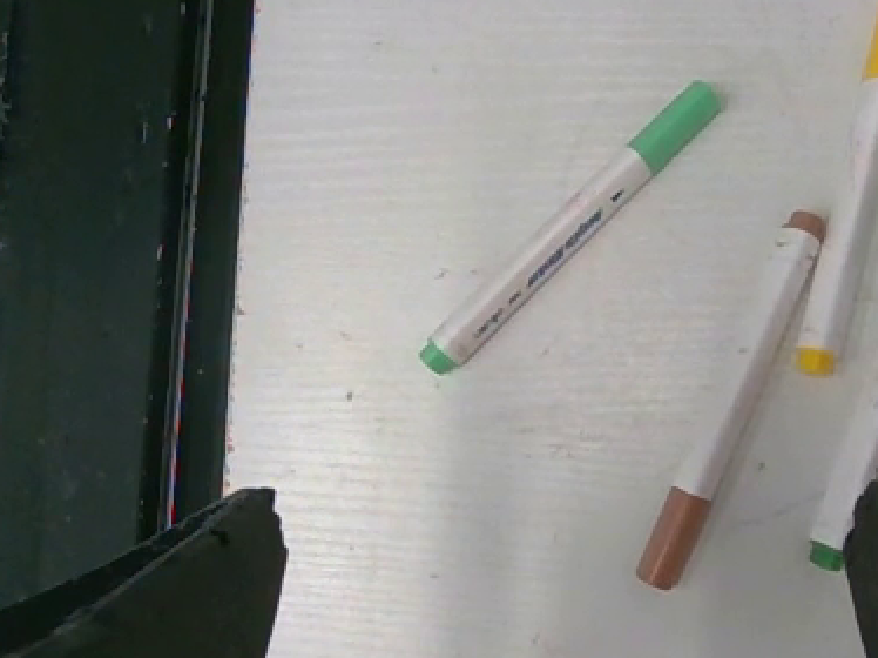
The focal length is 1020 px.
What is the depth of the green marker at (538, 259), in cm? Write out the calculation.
Real size: about 12.4 cm
Opposite edges: (429, 366), (713, 89)
Apparent size = sqrt((713 - 429)^2 + (366 - 89)^2) = 397 px
Depth = focal length * real size / apparent size = 1020 * 12.4 / 397 = 31.9 cm
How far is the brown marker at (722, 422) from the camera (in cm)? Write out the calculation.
Real size: about 12.3 cm
Opposite edges: (653, 586), (811, 214)
Apparent size = sqrt((811 - 653)^2 + (586 - 214)^2) = 404 px
Depth = focal length * real size / apparent size = 1020 * 12.3 / 404 = 31.1 cm
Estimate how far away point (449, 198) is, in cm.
32.9
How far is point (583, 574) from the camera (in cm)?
31.8
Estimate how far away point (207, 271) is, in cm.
33.9
